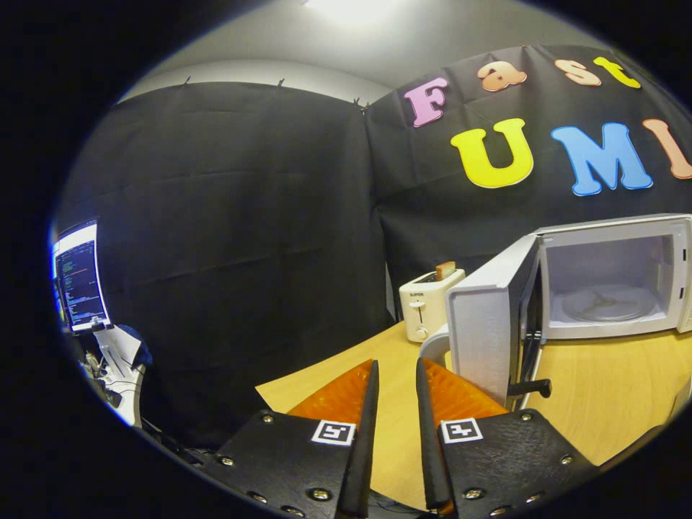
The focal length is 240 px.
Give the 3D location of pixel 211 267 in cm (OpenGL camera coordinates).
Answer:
(-47.8, -2.7, -73.4)

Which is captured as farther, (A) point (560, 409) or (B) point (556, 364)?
(B) point (556, 364)

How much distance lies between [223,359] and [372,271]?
2.555ft

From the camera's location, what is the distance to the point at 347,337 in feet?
3.22

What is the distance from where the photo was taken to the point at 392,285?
116.2cm

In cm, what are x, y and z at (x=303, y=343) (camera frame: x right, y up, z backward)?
(-18.4, -37.4, -87.7)

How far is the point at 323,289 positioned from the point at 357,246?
27.2 cm

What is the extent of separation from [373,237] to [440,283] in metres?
0.64

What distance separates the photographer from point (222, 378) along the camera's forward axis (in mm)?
684

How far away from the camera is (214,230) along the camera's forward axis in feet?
2.46

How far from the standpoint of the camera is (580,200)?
18.03 inches

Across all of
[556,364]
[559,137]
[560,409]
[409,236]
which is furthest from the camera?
[409,236]

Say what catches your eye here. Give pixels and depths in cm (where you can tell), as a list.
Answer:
- lit monitor (78, 277)
- wooden table (600, 404)
- white microwave (688, 288)
- dark handle (530, 388)
- glass turntable (605, 303)
- cream toaster (424, 306): 50.2 cm

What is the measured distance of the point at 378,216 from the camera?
3.718ft

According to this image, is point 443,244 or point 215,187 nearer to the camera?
point 215,187

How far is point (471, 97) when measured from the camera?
2.267 ft

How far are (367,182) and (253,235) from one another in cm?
62.6

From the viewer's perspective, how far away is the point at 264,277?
837 mm
